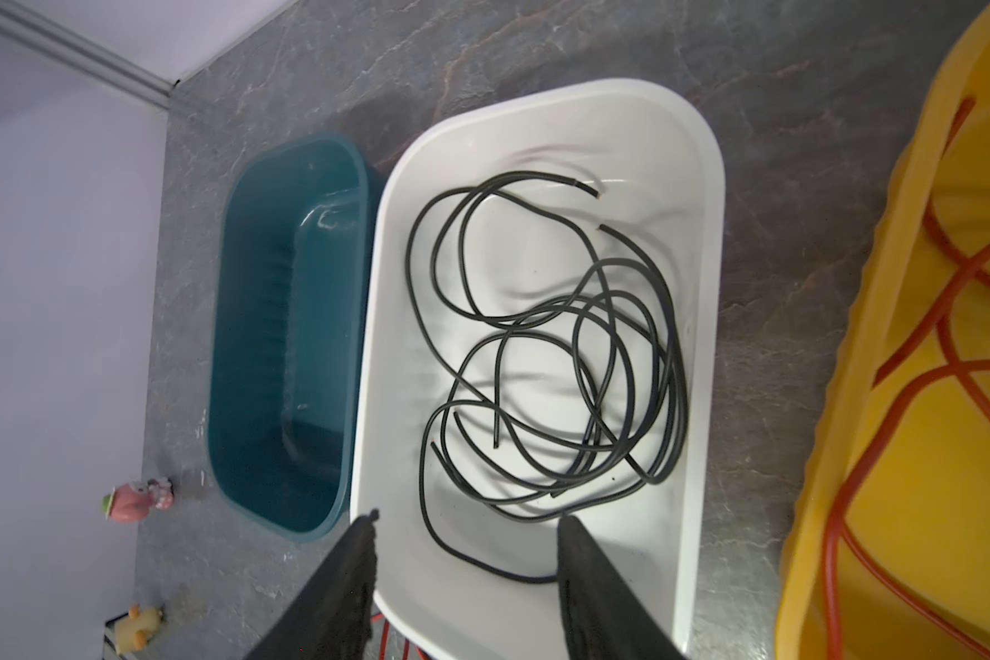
Before approaching the white tub at [711, 290], the arm must first move nine centimetres right and four centimetres up.
The forward offset of the white tub at [711, 290] from the gripper's fingertips along the gripper's pointing direction is six centimetres.
